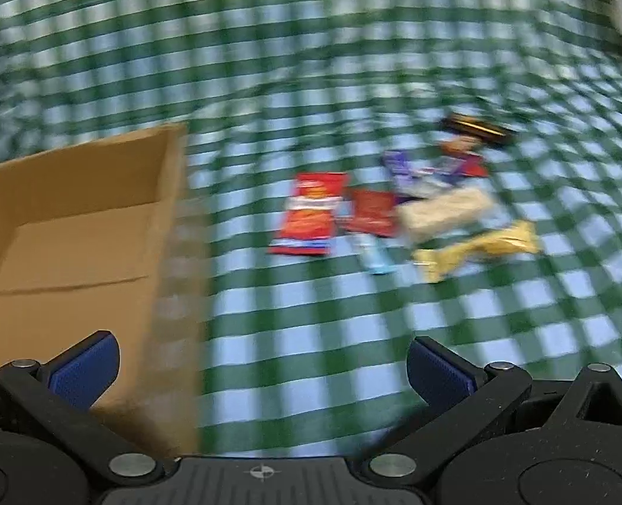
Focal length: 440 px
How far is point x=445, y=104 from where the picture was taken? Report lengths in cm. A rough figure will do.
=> approximately 65 centimeters
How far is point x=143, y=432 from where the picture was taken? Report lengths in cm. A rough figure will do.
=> approximately 26 centimeters
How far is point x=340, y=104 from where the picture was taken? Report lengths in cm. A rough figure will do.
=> approximately 69 centimeters
